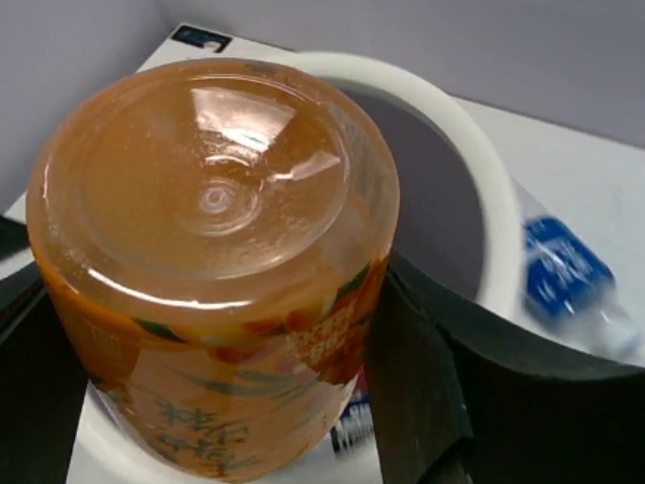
Current distance from fingertips to the bottle at (x=214, y=201) in millimetres? Tell me briefly.
The gap between the jaw tips and the bottle at (x=214, y=201) is about 49 mm.
